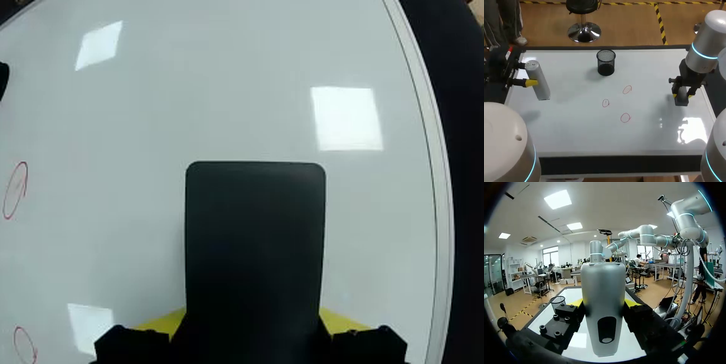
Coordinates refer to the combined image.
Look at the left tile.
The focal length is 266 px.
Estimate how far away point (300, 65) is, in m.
0.156
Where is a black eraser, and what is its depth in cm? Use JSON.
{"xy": [252, 290], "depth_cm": 8.9}
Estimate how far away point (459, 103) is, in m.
0.146
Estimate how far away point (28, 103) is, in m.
0.175
